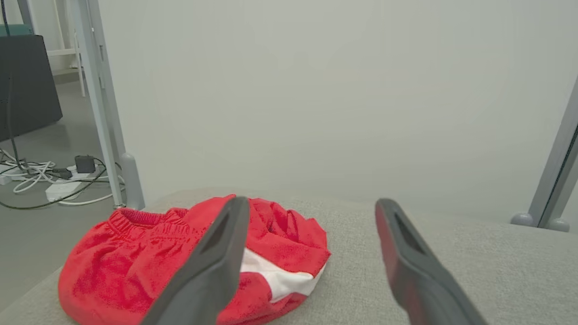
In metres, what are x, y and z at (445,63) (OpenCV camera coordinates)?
(0.289, -0.184, 0.603)

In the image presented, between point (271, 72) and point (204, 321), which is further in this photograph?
point (271, 72)

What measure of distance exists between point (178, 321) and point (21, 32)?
2.27 meters

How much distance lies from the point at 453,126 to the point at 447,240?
13.95 inches

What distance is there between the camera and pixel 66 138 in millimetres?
1755

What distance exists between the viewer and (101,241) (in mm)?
318

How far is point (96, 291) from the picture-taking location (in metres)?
0.26

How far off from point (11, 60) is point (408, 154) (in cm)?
194.5

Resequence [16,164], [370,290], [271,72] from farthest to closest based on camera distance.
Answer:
[16,164] → [271,72] → [370,290]

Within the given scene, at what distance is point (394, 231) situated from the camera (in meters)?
0.09

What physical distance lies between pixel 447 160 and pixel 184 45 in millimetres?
614

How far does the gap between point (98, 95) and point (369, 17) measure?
0.72 metres

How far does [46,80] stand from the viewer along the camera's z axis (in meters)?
1.90

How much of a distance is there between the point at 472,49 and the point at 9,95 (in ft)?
6.59

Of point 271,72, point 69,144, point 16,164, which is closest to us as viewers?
point 271,72

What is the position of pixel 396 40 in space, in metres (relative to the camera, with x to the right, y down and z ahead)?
(0.201, -0.227, 0.617)

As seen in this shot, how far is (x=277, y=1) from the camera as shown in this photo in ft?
2.18

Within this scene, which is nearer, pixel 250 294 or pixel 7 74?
pixel 250 294

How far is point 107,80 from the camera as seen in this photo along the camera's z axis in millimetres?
870

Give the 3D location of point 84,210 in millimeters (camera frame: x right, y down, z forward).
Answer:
(-675, 163, 1149)

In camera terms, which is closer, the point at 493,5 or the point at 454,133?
the point at 493,5

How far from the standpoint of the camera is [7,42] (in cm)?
168.0

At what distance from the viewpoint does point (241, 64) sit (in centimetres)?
73.7
